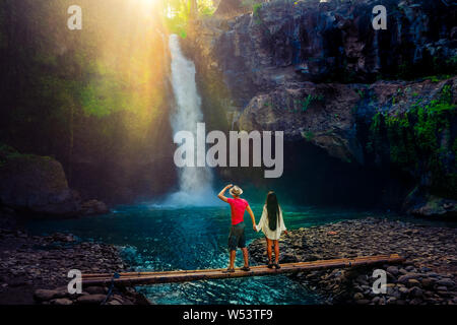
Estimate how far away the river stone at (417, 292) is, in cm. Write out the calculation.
Edge pixels: (409, 291), (423, 291)
Actual span ≈ 27.4 cm
Span in pixels = 423 − 409 = 14 px
Focal length ≈ 270 px
Distance = focal length × actual span ÷ span in pixels = 270 × 27.4 ÷ 14 = 528.4 cm
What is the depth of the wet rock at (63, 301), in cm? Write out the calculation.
Edge pixels: (50, 301), (73, 301)
Actual span ≈ 40.4 cm
Span in pixels = 73 − 50 = 23 px
Distance = focal length × actual span ÷ span in pixels = 270 × 40.4 ÷ 23 = 474.3 cm
